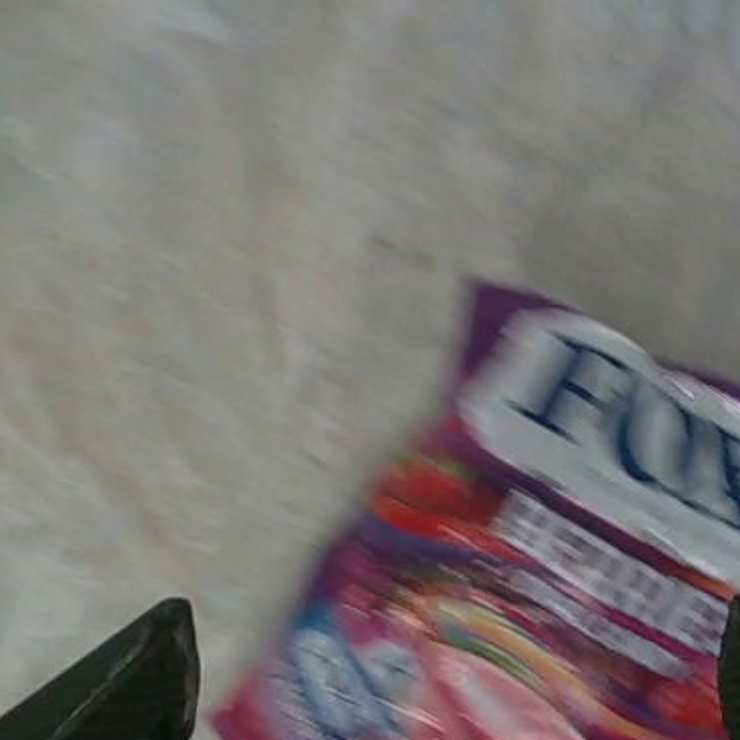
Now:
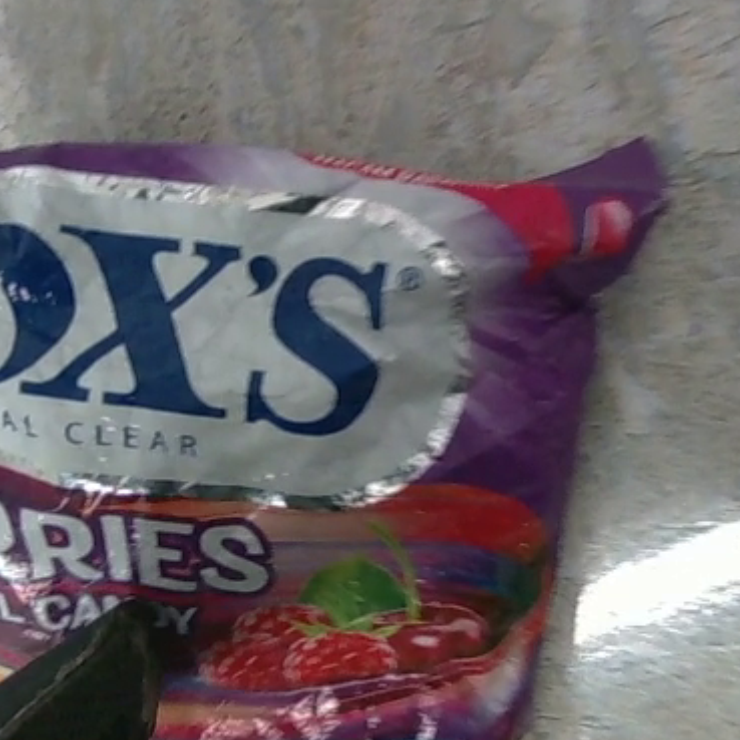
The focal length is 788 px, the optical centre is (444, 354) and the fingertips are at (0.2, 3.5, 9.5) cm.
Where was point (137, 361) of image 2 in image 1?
[736, 505]
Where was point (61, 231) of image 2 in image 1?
[713, 426]
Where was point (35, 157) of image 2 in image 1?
[694, 377]
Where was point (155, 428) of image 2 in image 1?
out of view
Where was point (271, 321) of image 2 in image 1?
out of view
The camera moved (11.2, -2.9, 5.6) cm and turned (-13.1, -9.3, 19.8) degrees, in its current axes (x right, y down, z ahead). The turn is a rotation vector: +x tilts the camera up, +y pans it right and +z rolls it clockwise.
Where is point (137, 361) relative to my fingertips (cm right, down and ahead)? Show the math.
Match in image 1: (736, 505)
Lens distortion: small
Corrected for the turn = (736, 505) rotated by (13.1, 9.3, -19.8) degrees = (895, 192)
Parallax in x = 895 - 137 = 758 px
Pixels from centre = 895 - 444 = 451 px
Depth = (focal length * move right - pixels from centre * move ahead) / parallax = (788 * 11.2 - 451 * 5.6) / 758 = (8825.6 - 2525.6) / 758 = 6300 / 758 = 8.3 cm
Right of the camera = (x - centre x) * depth / focal length = (137 - 444) * 8.3 / 788 = -3.2 cm
Down from the camera = (y - centre y) * depth / focal length = (361 - 354) * 8.3 / 788 = 0.1 cm
Offset = (right, down, depth) - fingertips = (-3.2, 0.1, 8.3) - (0.2, 3.5, 9.5) = (-3.4, -3.4, -1.2) cm
Between the fingers? no
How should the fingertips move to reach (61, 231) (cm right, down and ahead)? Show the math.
Match in image 1: (713, 426)
Lens distortion: small
Corrected for the turn = (713, 426) rotated by (13.1, 9.3, -19.8) degrees = (848, 118)
Parallax in x = 848 - 61 = 787 px
Pixels from centre = 848 - 444 = 404 px
Depth = (focal length * move right - pixels from centre * move ahead) / parallax = (788 * 11.2 - 404 * 5.6) / 787 = (8825.6 - 2262.4) / 787 = 6563.2 / 787 = 8.3 cm
Right of the camera = (x - centre x) * depth / focal length = (61 - 444) * 8.3 / 788 = -4.0 cm
Down from the camera = (y - centre y) * depth / focal length = (231 - 354) * 8.3 / 788 = -1.3 cm
Offset = (right, down, depth) - fingertips = (-4.0, -1.3, 8.3) - (0.2, 3.5, 9.5) = (-4.2, -4.8, -1.2) cm
Between the fingers? no
